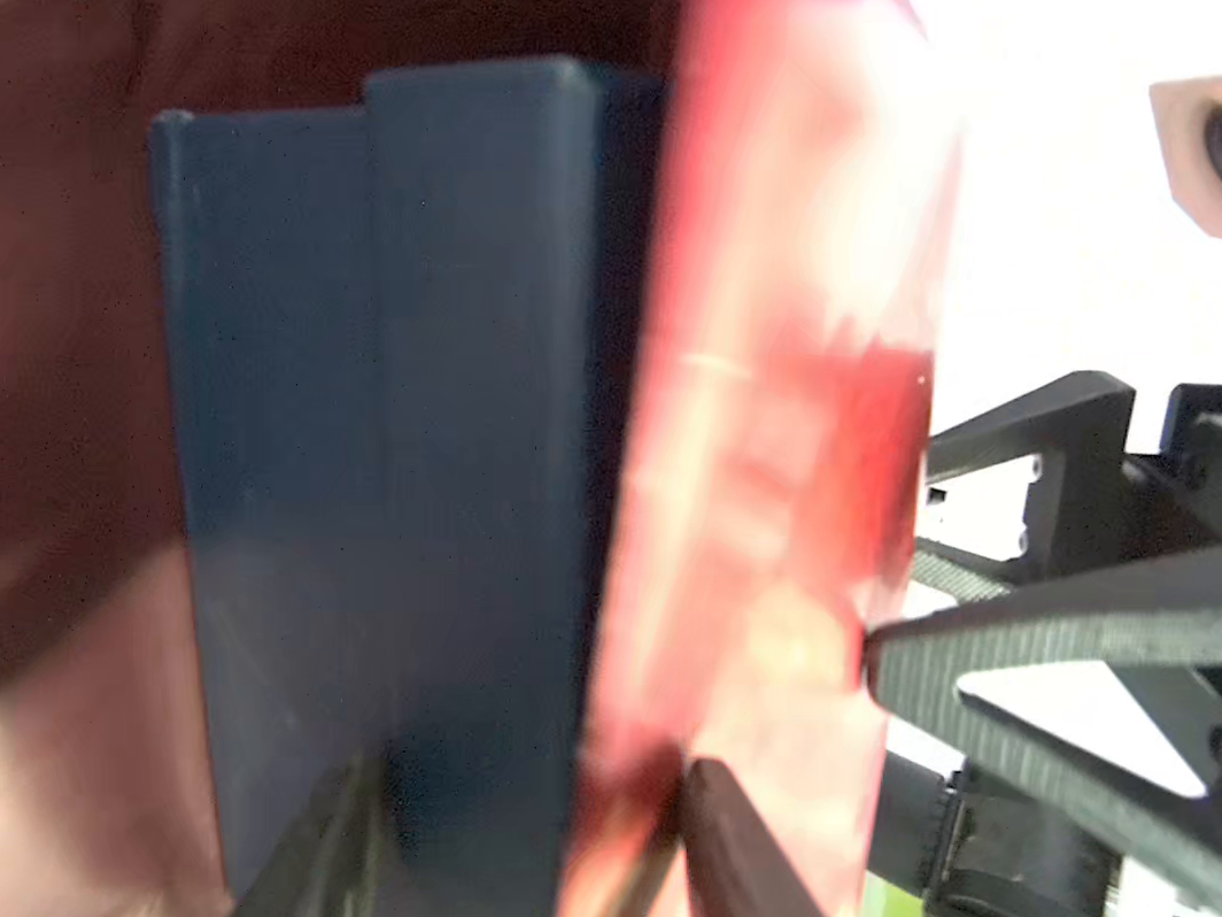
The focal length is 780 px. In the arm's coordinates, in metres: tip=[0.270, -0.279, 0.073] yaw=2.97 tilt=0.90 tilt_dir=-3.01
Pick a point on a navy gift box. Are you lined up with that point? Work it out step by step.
Navy gift box: pixel (383, 408)
Going straight down, the gripper lands at: (501, 821)
Error right in the image ≈ -0.003 m
Error up in the image ≈ 0.047 m
Image right, in the arm's axes = (cos(yaw), sin(yaw)) = (cos(2.97), sin(2.97)) = (-0.985, 0.171)
Image up, in the arm's axes = (-sin(yaw), cos(yaw)) = (-0.171, -0.985)
Move = error right × image right + error up × image up = -0.003 × (-0.985, 0.171) + 0.047 × (-0.171, -0.985) = (-0.005, -0.047) m
Goal = tip + move = (0.270, -0.279) + (-0.005, -0.047) = (0.265, -0.326) m
Distance to move = √((-0.005)² + (-0.047)²) = 0.047 m
Lined up (within 0.02 m)? 0.047 ≥ 0.02, so no
